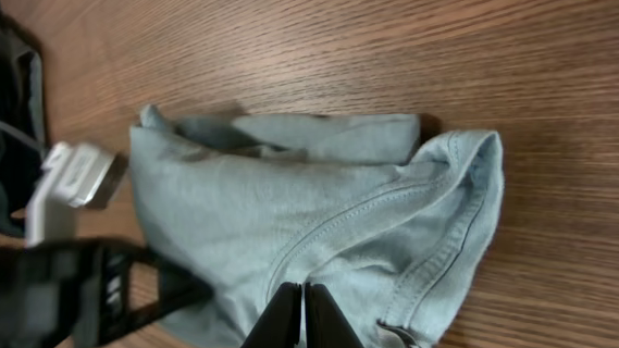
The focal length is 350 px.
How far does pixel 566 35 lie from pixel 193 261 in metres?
0.224

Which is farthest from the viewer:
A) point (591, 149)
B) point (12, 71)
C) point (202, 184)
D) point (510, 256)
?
point (12, 71)

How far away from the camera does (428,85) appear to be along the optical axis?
0.531 feet

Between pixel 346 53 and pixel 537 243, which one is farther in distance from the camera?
pixel 346 53

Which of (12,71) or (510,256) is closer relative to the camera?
(510,256)

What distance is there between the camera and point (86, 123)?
0.359 meters

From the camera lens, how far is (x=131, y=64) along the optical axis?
0.964ft

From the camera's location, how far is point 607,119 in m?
0.129

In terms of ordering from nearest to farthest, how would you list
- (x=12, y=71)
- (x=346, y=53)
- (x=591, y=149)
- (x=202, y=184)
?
1. (x=591, y=149)
2. (x=346, y=53)
3. (x=202, y=184)
4. (x=12, y=71)

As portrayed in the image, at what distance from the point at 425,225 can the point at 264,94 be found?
0.407 feet

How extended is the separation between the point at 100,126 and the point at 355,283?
0.307 m

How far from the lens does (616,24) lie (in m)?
0.123

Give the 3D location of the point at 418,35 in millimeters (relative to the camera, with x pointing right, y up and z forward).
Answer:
(49, 63, 160)

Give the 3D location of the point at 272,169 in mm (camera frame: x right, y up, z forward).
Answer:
(-20, 3, 190)

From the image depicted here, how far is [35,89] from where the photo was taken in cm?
40.3

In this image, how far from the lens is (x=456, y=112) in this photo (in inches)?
6.19

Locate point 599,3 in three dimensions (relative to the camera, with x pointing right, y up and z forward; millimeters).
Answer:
(102, 60, 124)

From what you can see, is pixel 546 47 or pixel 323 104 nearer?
pixel 546 47

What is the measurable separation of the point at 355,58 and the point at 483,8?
0.060 metres

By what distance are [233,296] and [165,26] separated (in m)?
0.200

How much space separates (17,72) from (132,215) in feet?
0.759

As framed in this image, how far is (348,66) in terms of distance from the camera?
0.182 metres

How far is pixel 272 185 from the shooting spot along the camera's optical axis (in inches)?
7.35
